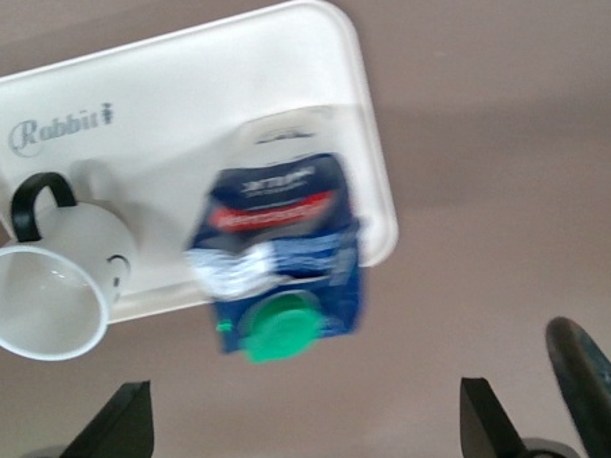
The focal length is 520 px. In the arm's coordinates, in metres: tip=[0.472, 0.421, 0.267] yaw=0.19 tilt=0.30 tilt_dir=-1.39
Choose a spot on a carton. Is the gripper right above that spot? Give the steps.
Carton: at (285, 256)
Going straight down, the gripper lands at: (313, 274)
Offset right in the picture ~ -0.011 m
Offset up in the picture ~ 0.009 m
Picture right, in the arm's axes = (cos(yaw), sin(yaw)) = (cos(0.19), sin(0.19)) = (0.982, 0.189)
Picture up, in the arm's axes = (-sin(yaw), cos(yaw)) = (-0.189, 0.982)
Move = offset right * picture right + offset up * picture up = -0.011 * (0.982, 0.189) + 0.009 * (-0.189, 0.982) = (-0.013, 0.007) m
Target = tip + move = (0.472, 0.421) + (-0.013, 0.007) = (0.459, 0.428) m
Distance to move = sqrt((-0.013)**2 + 0.007**2) = 0.015 m
Lined up (within 0.02 m)? 0.015 < 0.02, so yes
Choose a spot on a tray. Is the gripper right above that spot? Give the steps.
Tray: at (177, 94)
Going straight down, the gripper lands at: (313, 274)
Offset right in the picture ~ -0.106 m
Offset up in the picture ~ 0.037 m
Picture right, in the arm's axes = (cos(yaw), sin(yaw)) = (cos(0.19), sin(0.19)) = (0.982, 0.189)
Picture up, in the arm's axes = (-sin(yaw), cos(yaw)) = (-0.189, 0.982)
Move = offset right * picture right + offset up * picture up = -0.106 * (0.982, 0.189) + 0.037 * (-0.189, 0.982) = (-0.111, 0.016) m
Target = tip + move = (0.472, 0.421) + (-0.111, 0.016) = (0.361, 0.437) m
Distance to move = sqrt((-0.111)**2 + 0.016**2) = 0.112 m
Lined up (within 0.02 m)? 0.112 >= 0.02, so no
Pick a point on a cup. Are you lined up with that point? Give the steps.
Cup: at (42, 297)
Going straight down, the gripper lands at: (313, 274)
Offset right in the picture ~ -0.222 m
Offset up in the picture ~ -0.113 m
Picture right, in the arm's axes = (cos(yaw), sin(yaw)) = (cos(0.19), sin(0.19)) = (0.982, 0.189)
Picture up, in the arm's axes = (-sin(yaw), cos(yaw)) = (-0.189, 0.982)
Move = offset right * picture right + offset up * picture up = -0.222 * (0.982, 0.189) + (-0.113) * (-0.189, 0.982) = (-0.197, -0.153) m
Target = tip + move = (0.472, 0.421) + (-0.197, -0.153) = (0.275, 0.268) m
Distance to move = sqrt((-0.197)**2 + (-0.153)**2) = 0.249 m
Lined up (within 0.02 m)? 0.249 >= 0.02, so no
